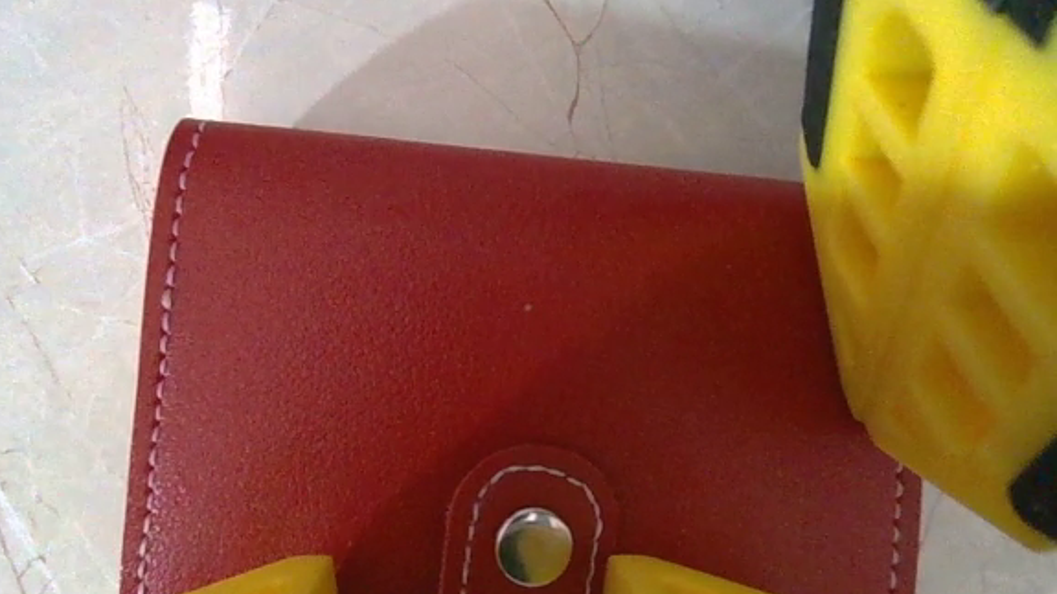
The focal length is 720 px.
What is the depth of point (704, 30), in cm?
11.1
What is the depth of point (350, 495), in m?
0.092
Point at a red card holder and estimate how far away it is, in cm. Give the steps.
Location: (488, 339)
Edges: (133, 420), (917, 502)
Apparent span = √((917 − 133)² + (502 − 420)²) = 788 px
Real span ≈ 10.1 cm
Depth = focal length × real span ÷ apparent span = 720 × 10.1 ÷ 788 = 9.2 cm
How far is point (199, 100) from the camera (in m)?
0.114
